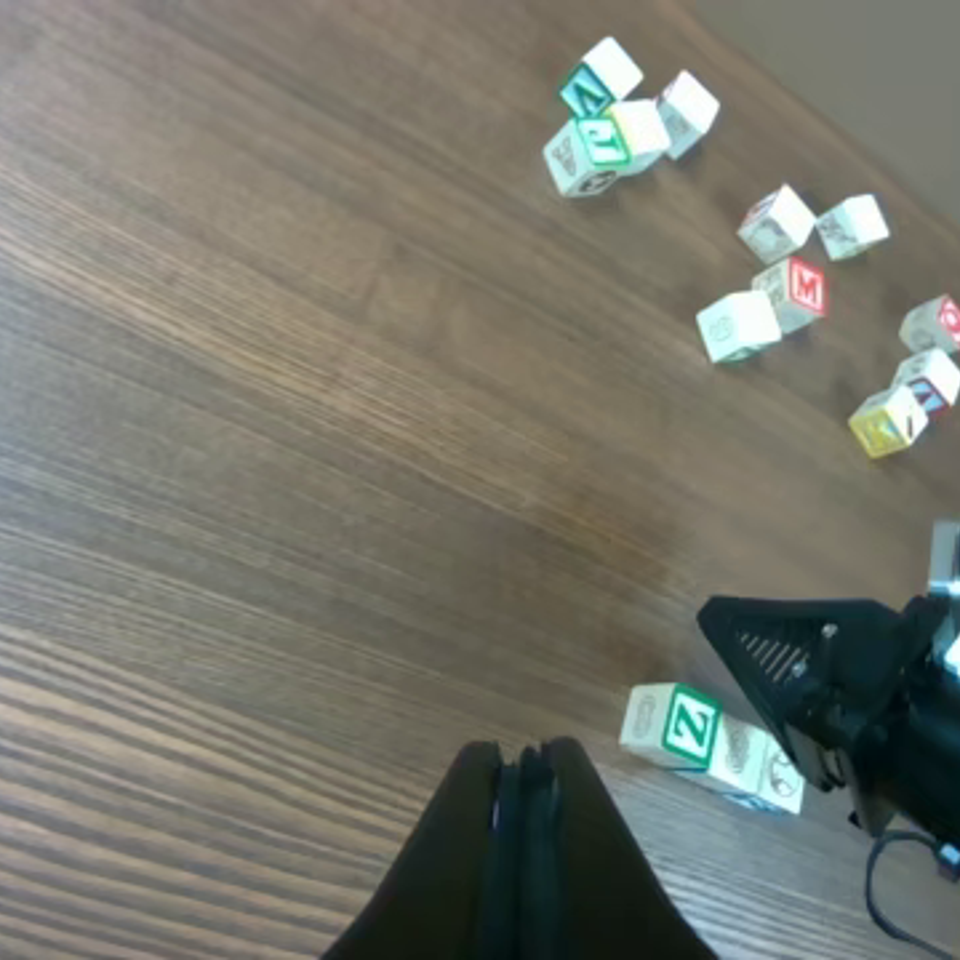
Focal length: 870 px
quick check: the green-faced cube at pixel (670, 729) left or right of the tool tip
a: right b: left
a
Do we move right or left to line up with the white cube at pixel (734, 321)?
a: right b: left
a
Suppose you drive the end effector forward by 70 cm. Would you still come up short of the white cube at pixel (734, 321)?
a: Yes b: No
b
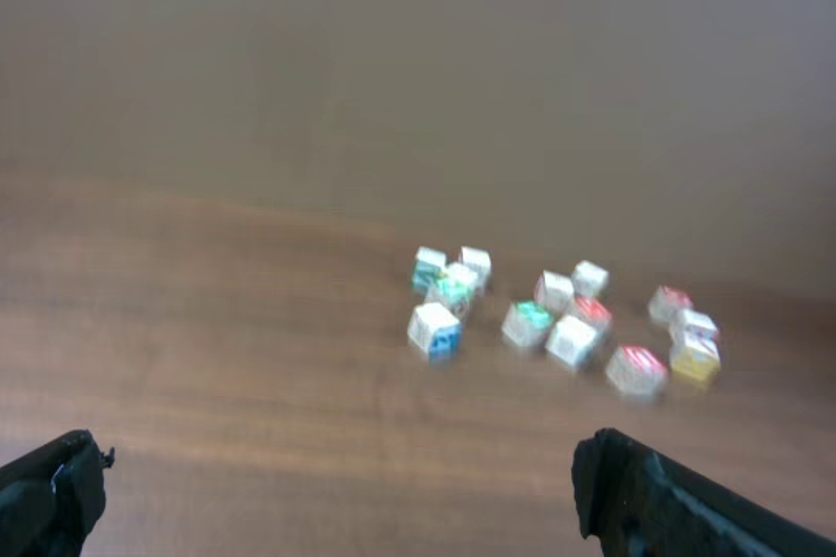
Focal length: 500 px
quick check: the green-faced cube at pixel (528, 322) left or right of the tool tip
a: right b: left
a
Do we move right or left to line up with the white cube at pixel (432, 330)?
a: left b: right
b
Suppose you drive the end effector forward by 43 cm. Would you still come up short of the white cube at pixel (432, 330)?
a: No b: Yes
a
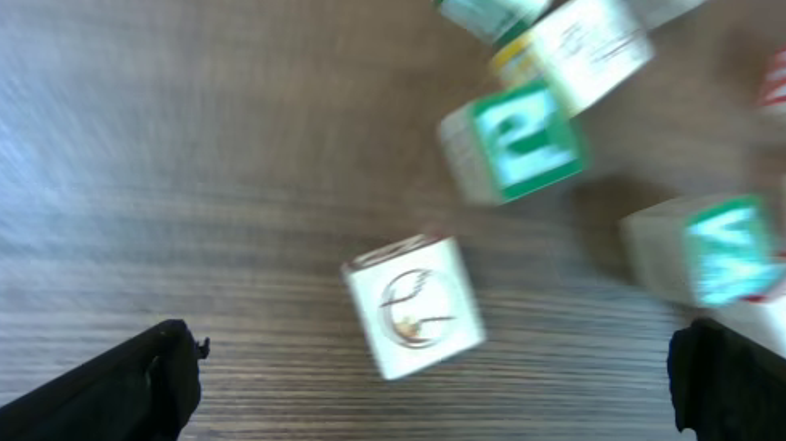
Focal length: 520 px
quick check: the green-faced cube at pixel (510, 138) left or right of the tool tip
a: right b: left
a
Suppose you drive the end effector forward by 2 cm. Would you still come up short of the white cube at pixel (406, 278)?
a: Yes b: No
a
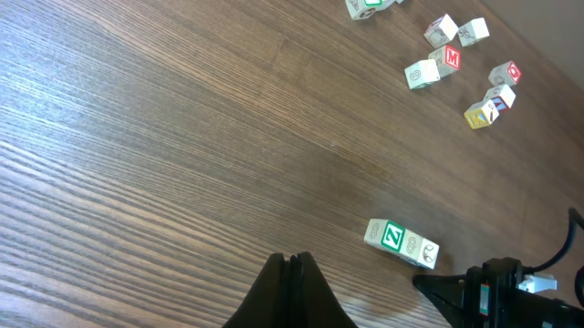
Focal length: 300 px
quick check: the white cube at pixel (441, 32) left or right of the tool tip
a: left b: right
b
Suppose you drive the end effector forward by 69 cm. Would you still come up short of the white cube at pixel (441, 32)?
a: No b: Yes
a
